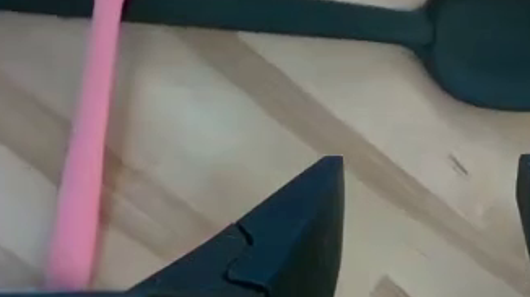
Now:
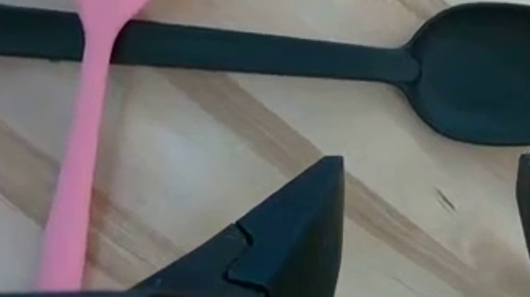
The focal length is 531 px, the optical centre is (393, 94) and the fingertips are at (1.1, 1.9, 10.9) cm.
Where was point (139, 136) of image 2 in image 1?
[150, 96]
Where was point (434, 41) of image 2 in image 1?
[451, 3]
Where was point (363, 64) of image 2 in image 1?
[376, 25]
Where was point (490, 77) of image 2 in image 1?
[507, 41]
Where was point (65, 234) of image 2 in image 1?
[77, 203]
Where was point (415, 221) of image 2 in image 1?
[427, 186]
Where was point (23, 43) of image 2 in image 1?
out of view
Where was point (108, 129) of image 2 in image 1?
[119, 89]
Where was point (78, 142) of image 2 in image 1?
[89, 105]
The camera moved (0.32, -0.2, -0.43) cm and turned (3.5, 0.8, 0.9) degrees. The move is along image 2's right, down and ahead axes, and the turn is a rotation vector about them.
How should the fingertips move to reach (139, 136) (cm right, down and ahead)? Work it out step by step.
Same point in image 1: (150, 96)
Lens distortion: small
Corrected for the turn = (150, 96) rotated by (-3.5, -0.8, -0.9) degrees = (141, 133)
Shift in y = 133 - 136 = -3 px, too small to triangulate
Estimated depth ≈ 23.9 cm
Right of the camera = (x - centre x) · depth / focal length = (139 - 393) · 23.9 / 531 = -11.4 cm
Down from the camera = (y - centre y) · depth / focal length = (136 - 94) · 23.9 / 531 = 1.9 cm
Offset = (right, down, depth) - fingertips = (-11.4, 1.9, 23.9) - (1.1, 1.9, 10.9) = (-12.5, 0.0, 13.0) cm
Between the fingers? no
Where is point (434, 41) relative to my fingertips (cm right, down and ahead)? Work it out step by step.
Same point in image 1: (451, 3)
Lens distortion: small
Corrected for the turn = (451, 3) rotated by (-3.5, -0.8, -0.9) degrees = (442, 35)
Shift in x = 442 - 434 = 8 px, too small to triangulate
Estimated depth ≈ 26.2 cm
Right of the camera = (x - centre x) · depth / focal length = (434 - 393) · 26.2 / 531 = 2.0 cm
Down from the camera = (y - centre y) · depth / focal length = (41 - 94) · 26.2 / 531 = -2.6 cm
Offset = (right, down, depth) - fingertips = (2.0, -2.6, 26.2) - (1.1, 1.9, 10.9) = (0.9, -4.5, 15.3) cm
Between the fingers? no
